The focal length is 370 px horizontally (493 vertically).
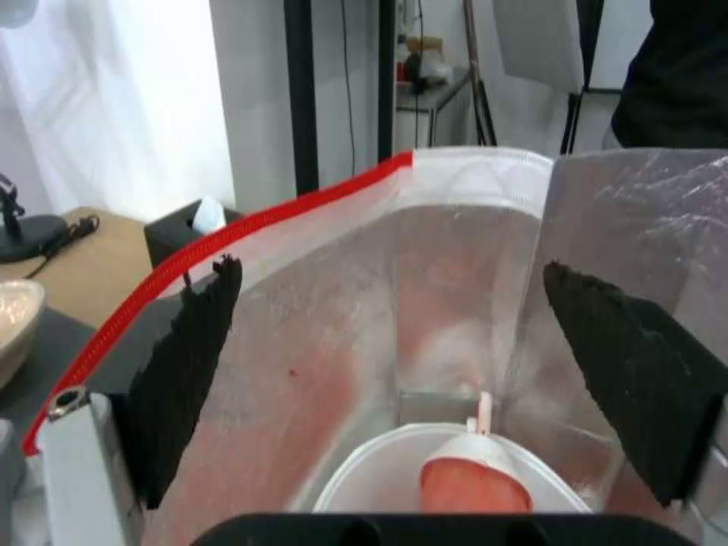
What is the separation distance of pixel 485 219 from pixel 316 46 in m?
0.770

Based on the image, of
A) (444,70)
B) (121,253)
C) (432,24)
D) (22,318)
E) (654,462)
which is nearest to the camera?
(654,462)

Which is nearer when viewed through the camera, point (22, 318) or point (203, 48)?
point (22, 318)

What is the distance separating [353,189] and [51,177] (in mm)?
1177

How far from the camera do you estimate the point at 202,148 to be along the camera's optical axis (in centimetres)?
75.7

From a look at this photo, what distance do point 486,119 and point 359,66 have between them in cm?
153.1

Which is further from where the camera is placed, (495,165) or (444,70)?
(444,70)

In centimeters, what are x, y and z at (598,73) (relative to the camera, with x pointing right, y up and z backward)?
(142.4, 90.9, -221.3)

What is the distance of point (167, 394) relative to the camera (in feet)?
0.268

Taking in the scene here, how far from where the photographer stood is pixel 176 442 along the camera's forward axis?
84mm

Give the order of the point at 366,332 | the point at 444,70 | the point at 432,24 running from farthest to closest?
the point at 432,24 → the point at 444,70 → the point at 366,332

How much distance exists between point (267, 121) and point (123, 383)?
0.806 meters

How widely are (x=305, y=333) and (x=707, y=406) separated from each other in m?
0.205

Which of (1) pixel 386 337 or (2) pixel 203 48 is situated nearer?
(1) pixel 386 337

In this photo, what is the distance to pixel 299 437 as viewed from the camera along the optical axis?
0.864ft

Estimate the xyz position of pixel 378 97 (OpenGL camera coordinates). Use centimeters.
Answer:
(4.9, 44.8, -124.7)

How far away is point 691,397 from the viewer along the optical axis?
0.242ft

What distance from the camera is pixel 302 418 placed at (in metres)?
0.261

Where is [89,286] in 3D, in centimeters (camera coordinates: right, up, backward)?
(-52.1, -1.8, -69.4)

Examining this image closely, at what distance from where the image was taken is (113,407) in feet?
0.228

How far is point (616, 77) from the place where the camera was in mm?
2270

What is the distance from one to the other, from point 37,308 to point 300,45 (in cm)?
54.6

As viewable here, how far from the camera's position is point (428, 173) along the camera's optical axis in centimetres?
24.8
